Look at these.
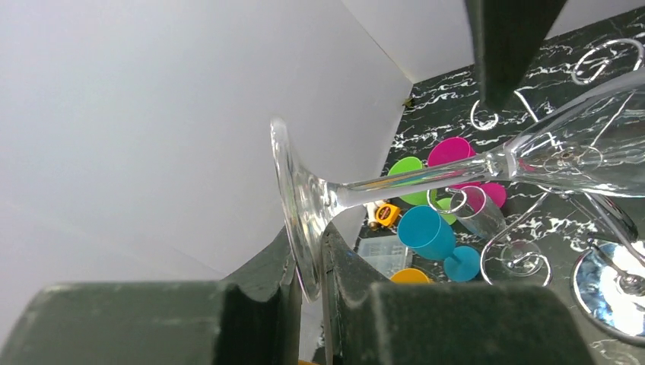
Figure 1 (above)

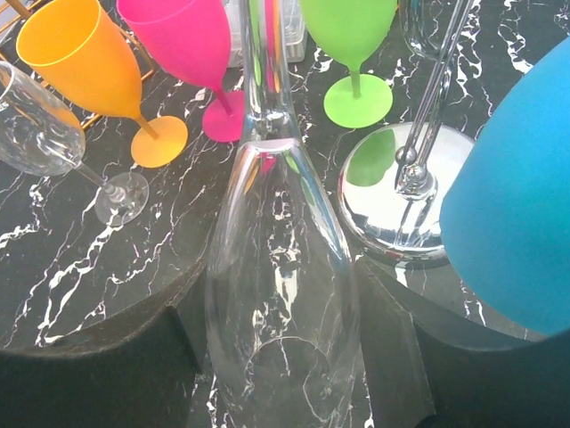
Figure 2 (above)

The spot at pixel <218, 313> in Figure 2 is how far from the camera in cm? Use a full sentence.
From where the picture was taken, the spot at pixel <218, 313> in Figure 2 is about 12.5 centimetres away.

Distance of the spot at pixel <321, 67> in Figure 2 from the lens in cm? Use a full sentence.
From where the picture was taken, the spot at pixel <321, 67> in Figure 2 is about 46.2 centimetres away.

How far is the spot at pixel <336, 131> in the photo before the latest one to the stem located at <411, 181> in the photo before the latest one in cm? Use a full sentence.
Taking depth into account, the spot at pixel <336, 131> in the photo before the latest one and the stem located at <411, 181> in the photo before the latest one are 78.9 centimetres apart.

